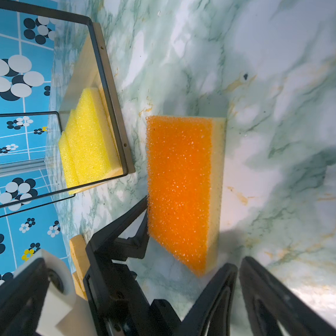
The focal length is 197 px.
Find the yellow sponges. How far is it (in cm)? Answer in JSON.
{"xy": [86, 142], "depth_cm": 29.1}
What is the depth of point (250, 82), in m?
0.12
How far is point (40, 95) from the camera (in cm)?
65.2
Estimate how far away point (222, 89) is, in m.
0.14
